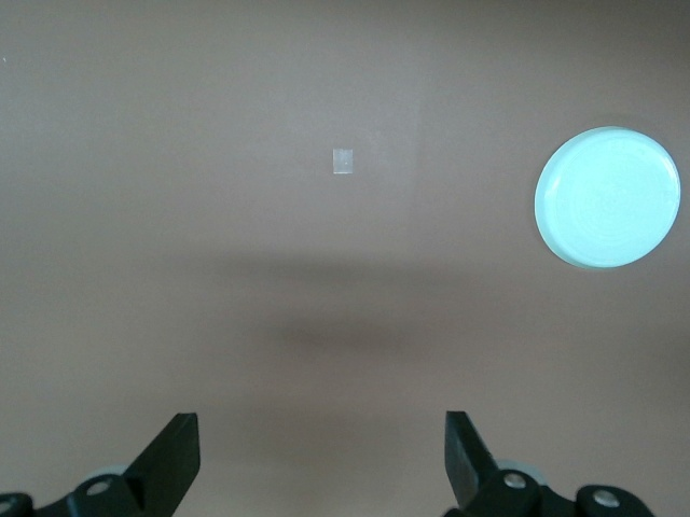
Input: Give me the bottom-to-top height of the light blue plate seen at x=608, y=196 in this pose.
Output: Approx. 1.6 centimetres
